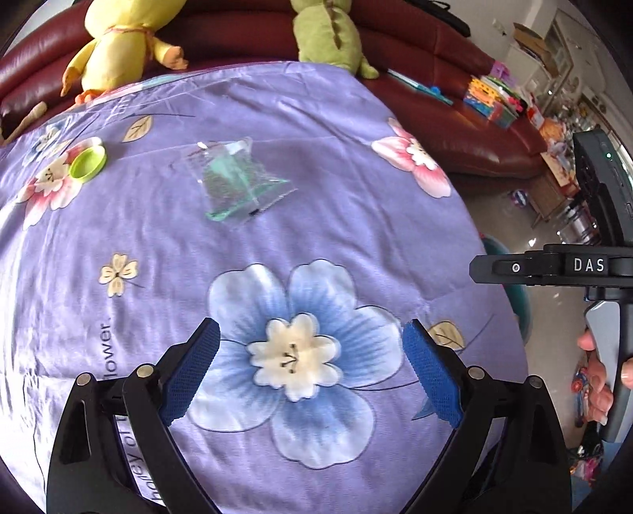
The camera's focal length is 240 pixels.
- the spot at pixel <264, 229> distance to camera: 0.209m
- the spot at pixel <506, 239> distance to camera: 1.121m
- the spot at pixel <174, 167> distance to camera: 0.222m
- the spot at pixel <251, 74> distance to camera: 0.360m
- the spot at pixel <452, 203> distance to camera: 0.283m
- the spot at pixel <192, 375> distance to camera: 0.080m
